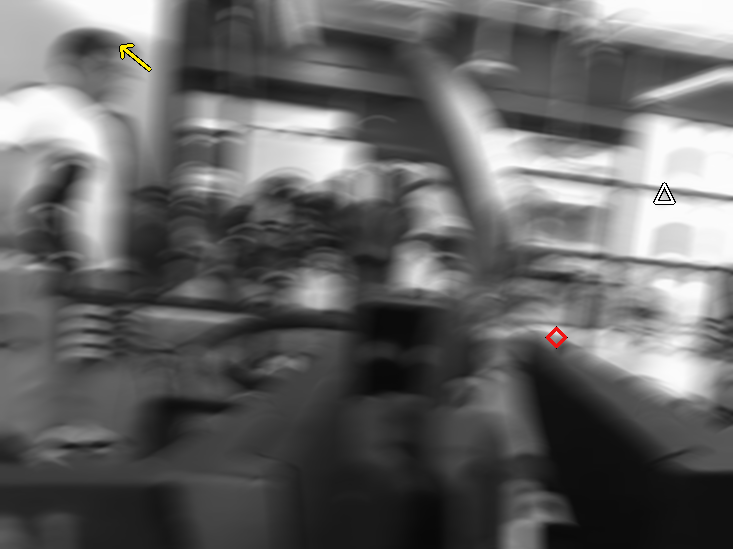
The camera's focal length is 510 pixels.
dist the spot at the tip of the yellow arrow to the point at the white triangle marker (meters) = 4.59
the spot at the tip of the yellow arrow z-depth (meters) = 1.81
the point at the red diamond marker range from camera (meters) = 4.56
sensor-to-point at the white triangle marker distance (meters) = 4.62
